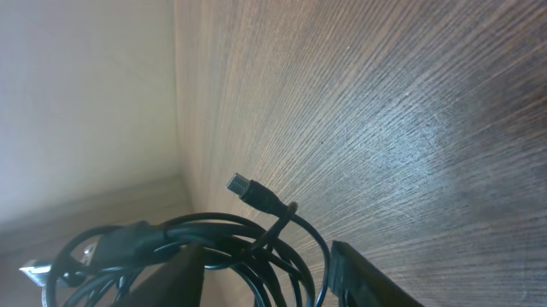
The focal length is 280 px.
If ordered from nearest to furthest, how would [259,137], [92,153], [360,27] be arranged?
[360,27]
[259,137]
[92,153]

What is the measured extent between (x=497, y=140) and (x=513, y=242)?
0.129ft

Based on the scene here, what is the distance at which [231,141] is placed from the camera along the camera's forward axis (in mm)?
379

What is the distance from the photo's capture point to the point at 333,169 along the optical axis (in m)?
0.189

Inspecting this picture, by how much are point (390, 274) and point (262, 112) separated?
170 mm

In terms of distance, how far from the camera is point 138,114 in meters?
0.696

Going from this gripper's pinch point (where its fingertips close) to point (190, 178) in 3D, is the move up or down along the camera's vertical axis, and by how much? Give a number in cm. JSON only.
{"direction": "down", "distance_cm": 4.4}

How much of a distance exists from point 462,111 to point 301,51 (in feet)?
0.367

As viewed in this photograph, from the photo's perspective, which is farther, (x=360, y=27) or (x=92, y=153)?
(x=92, y=153)

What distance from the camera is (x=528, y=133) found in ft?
0.296

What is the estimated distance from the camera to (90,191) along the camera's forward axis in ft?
2.974

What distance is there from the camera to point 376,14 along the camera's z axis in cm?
12.9

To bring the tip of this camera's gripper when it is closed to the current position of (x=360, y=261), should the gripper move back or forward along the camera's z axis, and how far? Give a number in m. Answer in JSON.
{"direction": "back", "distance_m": 0.019}

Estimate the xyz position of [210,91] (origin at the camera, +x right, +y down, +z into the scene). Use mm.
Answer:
(-89, -90, 409)

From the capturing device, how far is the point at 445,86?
110 millimetres

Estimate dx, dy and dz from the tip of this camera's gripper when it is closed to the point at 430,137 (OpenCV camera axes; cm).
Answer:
(7.0, -4.1, 2.7)

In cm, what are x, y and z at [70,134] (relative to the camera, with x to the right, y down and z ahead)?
(-47.8, -4.4, 65.5)

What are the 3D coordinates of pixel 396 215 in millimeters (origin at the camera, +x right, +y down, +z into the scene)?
(68, 34, 149)

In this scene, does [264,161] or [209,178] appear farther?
[209,178]

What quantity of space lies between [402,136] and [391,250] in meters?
0.070

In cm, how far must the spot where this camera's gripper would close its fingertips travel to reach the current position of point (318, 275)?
17.5

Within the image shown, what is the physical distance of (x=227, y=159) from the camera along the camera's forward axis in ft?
1.377

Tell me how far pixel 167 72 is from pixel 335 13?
0.550m

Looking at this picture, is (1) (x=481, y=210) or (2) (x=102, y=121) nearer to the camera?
(1) (x=481, y=210)

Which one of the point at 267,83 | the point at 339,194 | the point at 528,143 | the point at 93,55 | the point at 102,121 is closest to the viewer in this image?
the point at 528,143

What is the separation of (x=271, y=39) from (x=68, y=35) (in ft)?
1.419

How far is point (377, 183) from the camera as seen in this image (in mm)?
157
